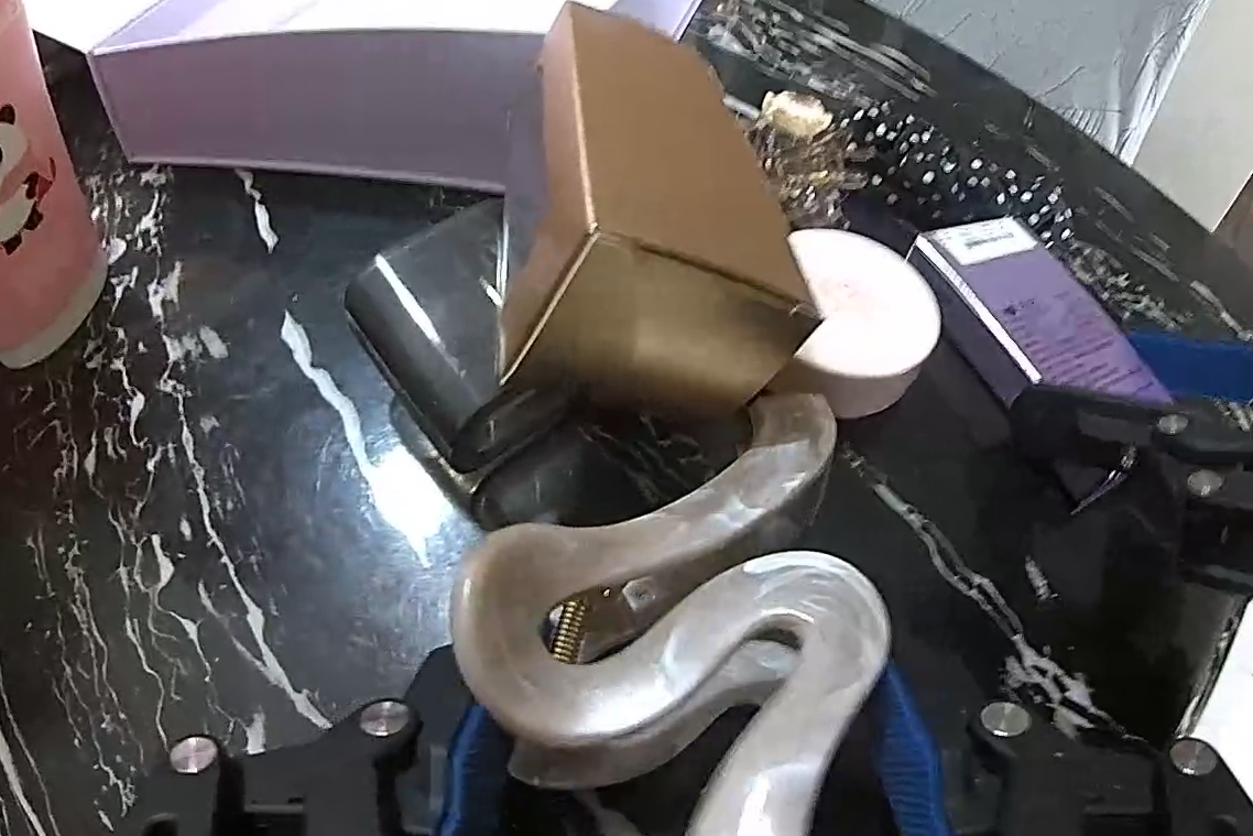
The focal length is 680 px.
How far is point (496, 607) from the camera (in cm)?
8.5
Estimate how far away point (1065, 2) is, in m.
0.62
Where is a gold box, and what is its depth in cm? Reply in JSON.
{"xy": [645, 249], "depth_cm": 9.4}
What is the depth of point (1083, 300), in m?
0.18
